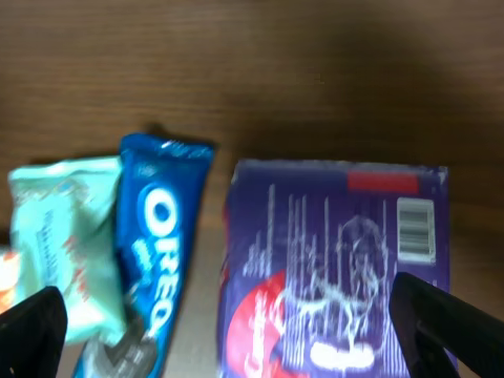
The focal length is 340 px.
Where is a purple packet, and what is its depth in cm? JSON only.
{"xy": [337, 225], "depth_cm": 17.6}
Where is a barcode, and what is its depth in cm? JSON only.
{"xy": [416, 248], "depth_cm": 17.1}
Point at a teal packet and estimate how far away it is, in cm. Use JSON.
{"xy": [64, 192], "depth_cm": 21.9}
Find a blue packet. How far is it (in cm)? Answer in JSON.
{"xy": [166, 164], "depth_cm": 22.0}
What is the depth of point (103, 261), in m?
0.213
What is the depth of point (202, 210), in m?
0.242
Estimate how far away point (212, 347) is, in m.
0.225
